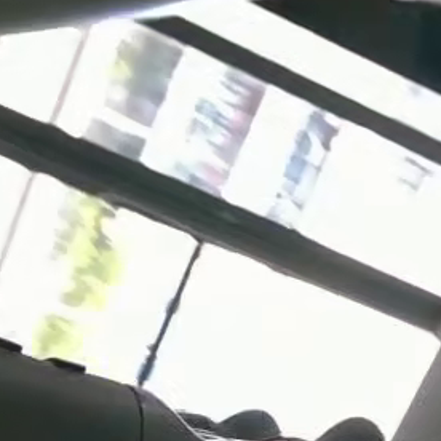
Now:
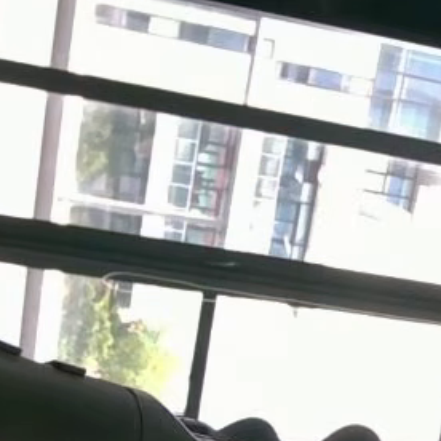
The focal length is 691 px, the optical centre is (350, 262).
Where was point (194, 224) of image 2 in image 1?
[200, 160]
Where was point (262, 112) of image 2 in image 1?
[293, 75]
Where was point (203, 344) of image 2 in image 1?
[184, 284]
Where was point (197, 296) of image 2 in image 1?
[189, 240]
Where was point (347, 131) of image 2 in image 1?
[376, 116]
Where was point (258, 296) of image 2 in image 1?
[247, 254]
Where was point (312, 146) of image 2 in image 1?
[331, 116]
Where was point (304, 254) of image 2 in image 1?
[300, 220]
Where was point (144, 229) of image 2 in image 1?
[150, 155]
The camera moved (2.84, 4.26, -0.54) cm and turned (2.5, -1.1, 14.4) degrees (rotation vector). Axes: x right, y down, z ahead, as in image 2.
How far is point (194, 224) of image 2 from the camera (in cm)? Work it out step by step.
Match in image 1: (200, 160)
Lens distortion: small
Corrected for the turn = (200, 160) rotated by (-2.5, 1.1, -14.4) degrees = (198, 229)
Disparity in y = 229 - 224 = 5 px, too small to triangulate
Estimated depth ≈ 247.2 cm
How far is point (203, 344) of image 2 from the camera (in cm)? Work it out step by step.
Match in image 1: (184, 284)
Lens distortion: small
Corrected for the turn = (184, 284) rotated by (-2.5, 1.1, -14.4) degrees = (212, 353)
Disparity in x = 212 - 203 = 9 px, too small to triangulate
Estimated depth ≈ 256.7 cm
